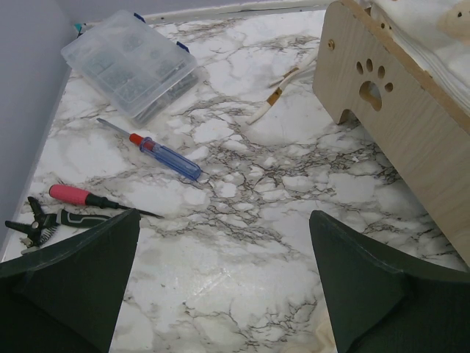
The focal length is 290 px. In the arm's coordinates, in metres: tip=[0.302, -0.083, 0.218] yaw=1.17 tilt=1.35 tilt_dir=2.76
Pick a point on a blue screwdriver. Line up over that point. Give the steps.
Blue screwdriver: at (162, 154)
Spot straight below the gripper: (247, 278)
Offset right in the image ≈ -0.113 m
Offset up in the image ≈ 0.161 m
Image right, in the arm's axes = (cos(yaw), sin(yaw)) = (cos(1.17), sin(1.17)) = (0.390, 0.921)
Image up, in the arm's axes = (-sin(yaw), cos(yaw)) = (-0.921, 0.390)
Move = offset right × image right + offset up × image up = -0.113 × (0.390, 0.921) + 0.161 × (-0.921, 0.390) = (-0.192, -0.041) m
Target = tip + move = (0.302, -0.083) + (-0.192, -0.041) = (0.110, -0.124) m
Length of the move = √((-0.192)² + (-0.041)²) = 0.196 m
Lined up already (within 0.02 m)? 0.196 ≥ 0.02, so no
